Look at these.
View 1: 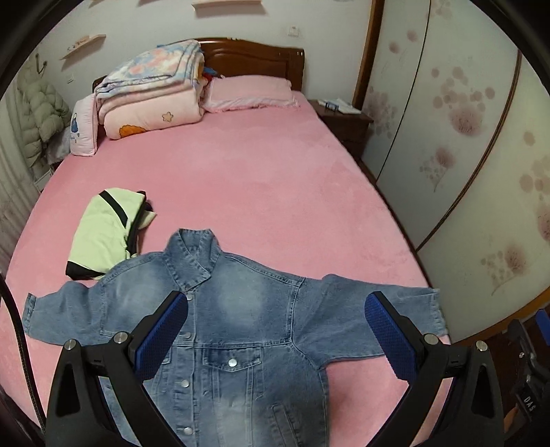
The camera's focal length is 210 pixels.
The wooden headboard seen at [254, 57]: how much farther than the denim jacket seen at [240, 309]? 2.4 ft.
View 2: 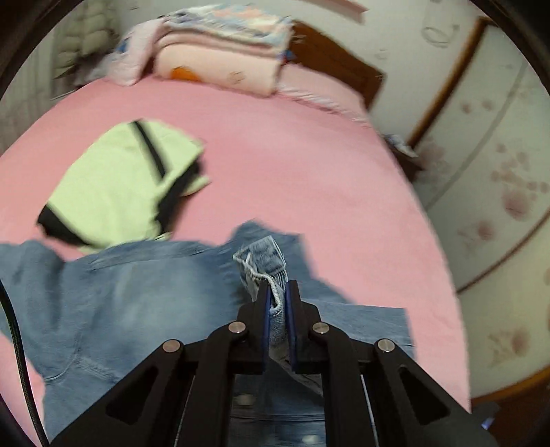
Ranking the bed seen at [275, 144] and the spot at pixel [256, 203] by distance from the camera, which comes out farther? The bed seen at [275, 144].
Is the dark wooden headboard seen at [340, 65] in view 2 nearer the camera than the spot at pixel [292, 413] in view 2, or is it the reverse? The spot at pixel [292, 413] in view 2.
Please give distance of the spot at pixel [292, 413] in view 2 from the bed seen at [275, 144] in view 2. 2.1 ft.
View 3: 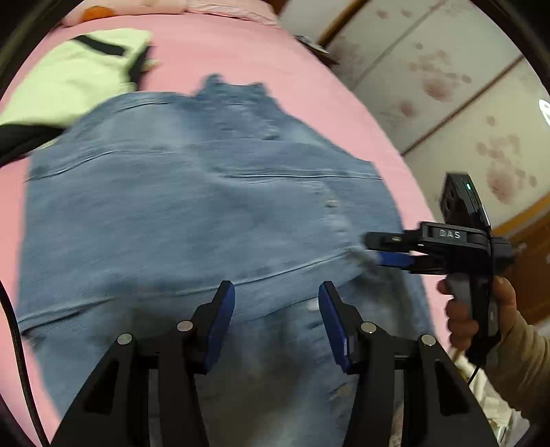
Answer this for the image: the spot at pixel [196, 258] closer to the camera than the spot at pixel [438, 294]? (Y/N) Y.
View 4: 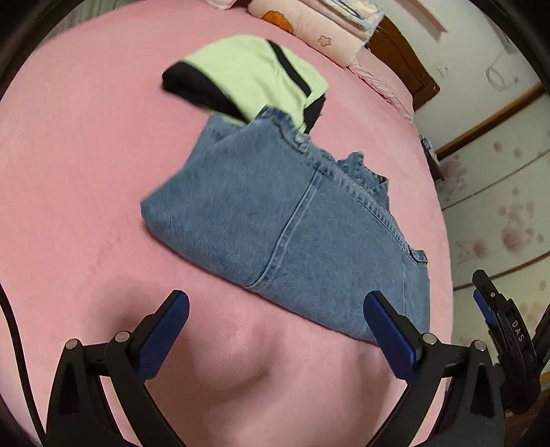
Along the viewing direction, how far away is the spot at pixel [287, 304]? 0.7 ft.
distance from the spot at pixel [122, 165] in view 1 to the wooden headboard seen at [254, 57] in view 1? 4.0 ft.
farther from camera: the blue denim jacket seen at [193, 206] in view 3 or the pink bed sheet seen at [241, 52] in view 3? The pink bed sheet.
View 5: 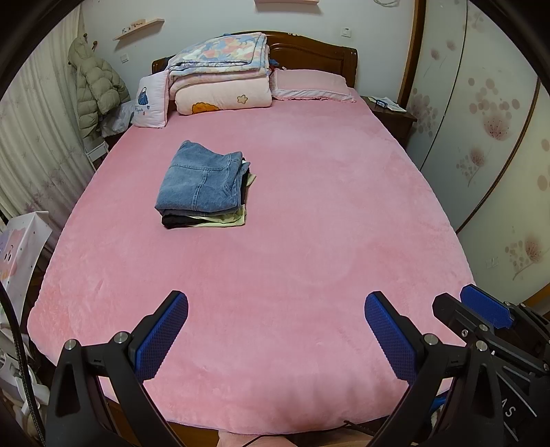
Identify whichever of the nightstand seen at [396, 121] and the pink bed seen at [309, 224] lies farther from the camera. The nightstand.
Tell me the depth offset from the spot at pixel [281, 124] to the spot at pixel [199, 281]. -1.7 ft.
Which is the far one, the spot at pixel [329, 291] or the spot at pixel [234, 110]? The spot at pixel [234, 110].
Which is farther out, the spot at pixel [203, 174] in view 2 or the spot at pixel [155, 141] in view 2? The spot at pixel [203, 174] in view 2.
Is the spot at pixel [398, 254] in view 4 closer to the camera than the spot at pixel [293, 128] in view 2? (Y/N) Y.
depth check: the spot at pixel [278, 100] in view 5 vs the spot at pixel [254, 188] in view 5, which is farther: The spot at pixel [278, 100] in view 5.
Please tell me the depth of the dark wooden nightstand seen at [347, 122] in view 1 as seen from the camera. 4.7 ft.
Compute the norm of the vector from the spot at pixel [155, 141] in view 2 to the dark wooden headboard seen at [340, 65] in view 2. 4.7 ft.
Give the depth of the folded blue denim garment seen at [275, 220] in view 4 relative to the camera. 0.8 ft.
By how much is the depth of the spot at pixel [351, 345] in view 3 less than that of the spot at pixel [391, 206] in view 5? 2.0 ft.
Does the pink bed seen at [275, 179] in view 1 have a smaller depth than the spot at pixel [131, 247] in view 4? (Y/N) N.
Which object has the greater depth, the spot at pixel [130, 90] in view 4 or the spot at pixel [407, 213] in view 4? The spot at pixel [407, 213] in view 4.
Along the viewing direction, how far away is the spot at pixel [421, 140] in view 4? 4.4 ft.
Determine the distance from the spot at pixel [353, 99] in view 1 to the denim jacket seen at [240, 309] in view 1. 6.9 ft.
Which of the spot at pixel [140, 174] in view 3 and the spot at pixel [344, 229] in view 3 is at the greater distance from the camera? The spot at pixel [344, 229] in view 3.
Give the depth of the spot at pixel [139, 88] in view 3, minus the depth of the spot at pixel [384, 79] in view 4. -2.4 ft.
